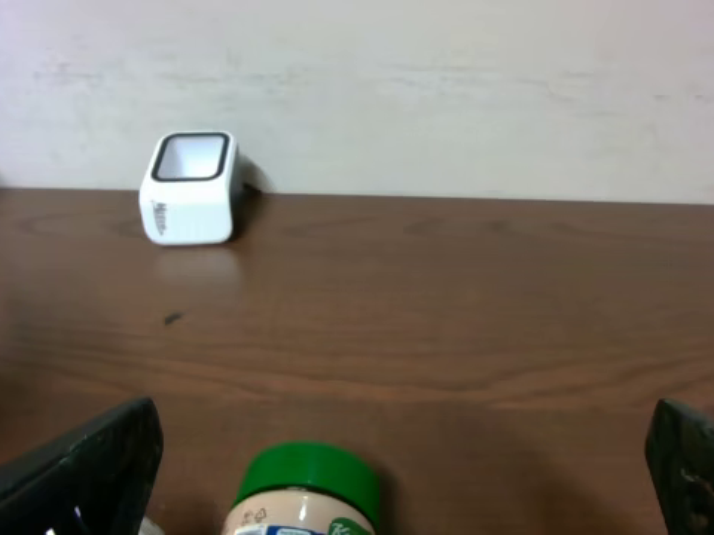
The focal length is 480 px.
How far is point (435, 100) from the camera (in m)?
0.557
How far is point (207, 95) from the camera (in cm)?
56.4
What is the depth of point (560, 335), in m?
0.385
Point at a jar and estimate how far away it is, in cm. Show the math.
Pixel: (308, 492)
Endpoints: (240, 488), (378, 488)
Size in pixels = 378 - 240 = 138 px
Real size ≈ 6.0 cm
Depth = focal length × real size / size in pixels = 480 × 6.0 / 138 = 20.9 cm
